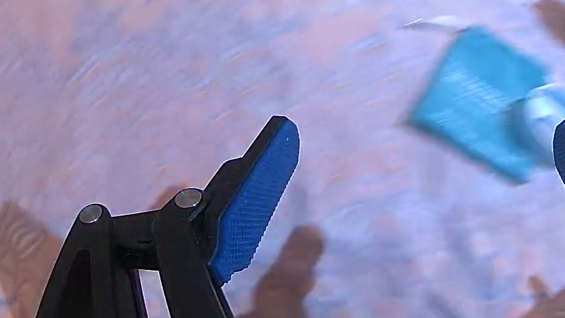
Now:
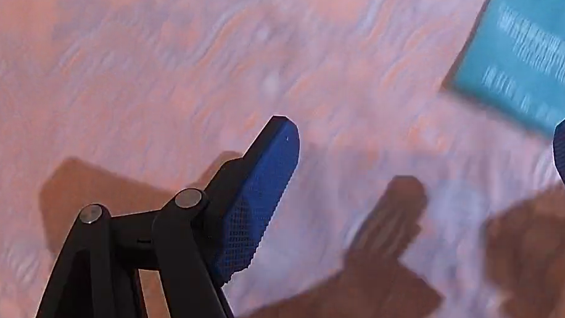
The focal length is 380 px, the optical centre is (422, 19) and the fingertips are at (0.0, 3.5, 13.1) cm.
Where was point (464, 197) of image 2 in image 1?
[422, 206]
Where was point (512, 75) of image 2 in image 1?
[460, 117]
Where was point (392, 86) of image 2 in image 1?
[365, 119]
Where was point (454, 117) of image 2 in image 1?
[413, 145]
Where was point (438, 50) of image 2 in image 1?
[401, 95]
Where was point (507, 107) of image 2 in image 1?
[456, 141]
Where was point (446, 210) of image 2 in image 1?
[408, 216]
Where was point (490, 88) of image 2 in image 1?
[442, 126]
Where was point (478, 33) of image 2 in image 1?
[433, 84]
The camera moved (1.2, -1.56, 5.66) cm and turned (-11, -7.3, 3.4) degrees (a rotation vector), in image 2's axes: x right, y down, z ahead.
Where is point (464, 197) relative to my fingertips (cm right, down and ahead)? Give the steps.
Same point in image 1: (422, 206)
Lens distortion: noticeable, but triangulation still works here
Without the rotation = (422, 206) rotated by (11, 7.3, -3.4) degrees = (477, 122)
Parallax in y = 122 - 197 = -75 px
Pixels from centre = 122 - 19 = 103 px
Depth = (focal length * move down - pixels from centre * move ahead) / parallax = (380 * (-1.56) - 103 * 5.66) / (-75) = (-592.8 - 582.98) / (-75) = -1175.78 / (-75) = 15.7 cm
Right of the camera ≈ 1.9 cm
Down from the camera ≈ 8.0 cm
Offset = (right, down, depth) - fingertips = (1.9, 8.0, 15.7) - (0.0, 3.5, 13.1) = (1.9, 4.5, 2.6) cm
Would the fingertips close on that exact spot? no
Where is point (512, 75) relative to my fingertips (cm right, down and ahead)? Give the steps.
Same point in image 1: (460, 117)
Lens distortion: small
Without the rotation = (460, 117) rotated by (11, 7.3, -3.4) degrees = (512, 39)
Parallax in y = 39 - 75 = -36 px
Pixels from centre = 39 - 19 = 20 px
Depth = (focal length * move down - pixels from centre * move ahead) / parallax = (380 * (-1.56) - 20 * 5.66) / (-36) = (-592.8 - 113.2) / (-36) = -706 / (-36) = 19.6 cm
Right of the camera ≈ 4.8 cm
Down from the camera ≈ 3.0 cm
Offset = (right, down, depth) - fingertips = (4.8, 3.0, 19.6) - (0.0, 3.5, 13.1) = (4.8, -0.5, 6.5) cm
Would the fingertips close on that exact spot? no
